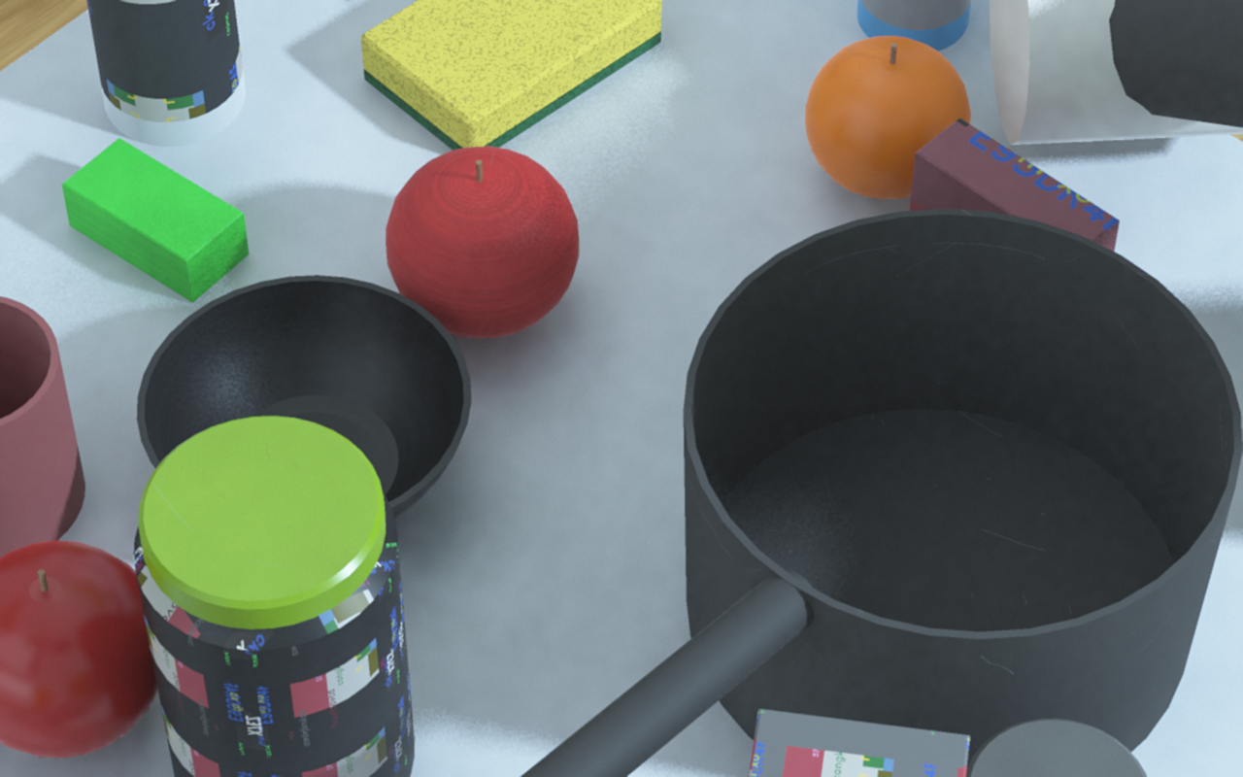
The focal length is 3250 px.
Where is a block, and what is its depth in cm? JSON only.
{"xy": [155, 219], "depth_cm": 134.5}
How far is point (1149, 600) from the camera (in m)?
1.12
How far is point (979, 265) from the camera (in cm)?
124.6
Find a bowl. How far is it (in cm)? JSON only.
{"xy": [317, 374], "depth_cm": 131.3}
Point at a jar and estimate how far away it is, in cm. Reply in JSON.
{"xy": [275, 605], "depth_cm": 106.3}
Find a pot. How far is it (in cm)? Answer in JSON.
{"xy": [940, 490], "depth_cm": 128.2}
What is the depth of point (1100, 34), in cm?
130.7
